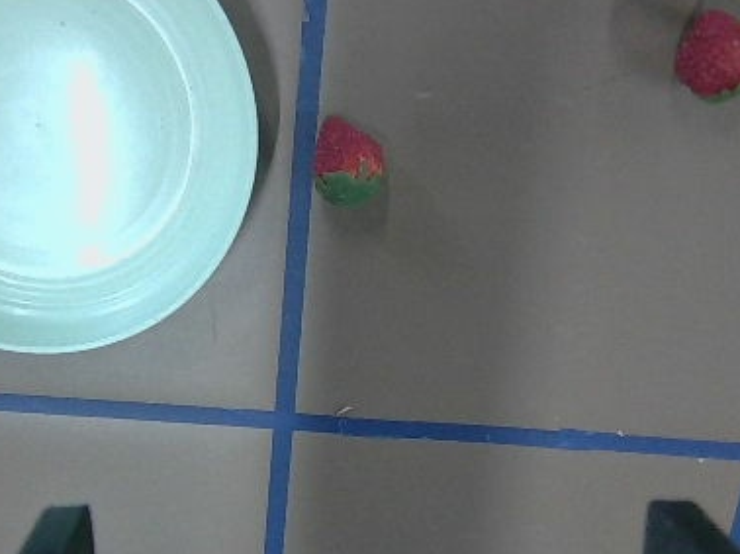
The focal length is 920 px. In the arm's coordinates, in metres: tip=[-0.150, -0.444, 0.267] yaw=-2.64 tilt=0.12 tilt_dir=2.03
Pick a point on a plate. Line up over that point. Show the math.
Plate: pixel (22, 102)
Spot straight below the gripper: (343, 207)
Gap right in the image ≈ -0.137 m
Gap up in the image ≈ 0.045 m
Image right, in the arm's axes = (cos(yaw), sin(yaw)) = (cos(-2.64), sin(-2.64)) = (-0.877, -0.481)
Image up, in the arm's axes = (-sin(yaw), cos(yaw)) = (0.481, -0.877)
Move = gap right × image right + gap up × image up = -0.137 × (-0.877, -0.481) + 0.045 × (0.481, -0.877) = (0.142, 0.026) m
Target = tip + move = (-0.150, -0.444) + (0.142, 0.026) = (-0.008, -0.418) m
Distance to move = √(0.142² + 0.026²) = 0.144 m
Lined up already (within 0.02 m)? 0.144 ≥ 0.02, so no
